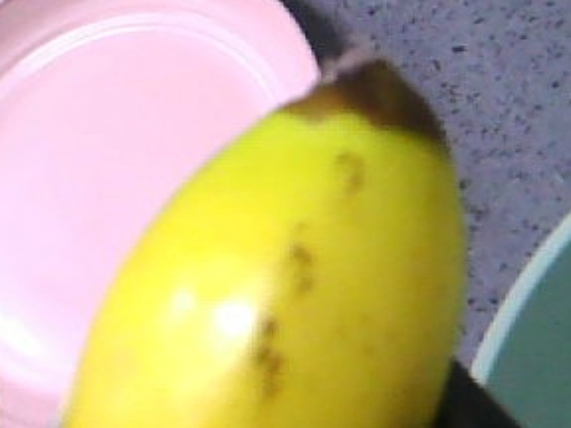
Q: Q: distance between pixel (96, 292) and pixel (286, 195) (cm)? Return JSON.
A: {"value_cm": 25.6}
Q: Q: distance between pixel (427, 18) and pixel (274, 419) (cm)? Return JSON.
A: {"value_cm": 26.9}
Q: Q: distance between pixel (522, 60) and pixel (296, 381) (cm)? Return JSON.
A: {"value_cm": 25.2}
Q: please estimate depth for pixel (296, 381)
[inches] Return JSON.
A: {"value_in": 3.4}
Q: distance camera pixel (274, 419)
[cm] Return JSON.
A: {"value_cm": 8.7}
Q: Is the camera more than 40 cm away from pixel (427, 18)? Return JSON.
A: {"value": false}
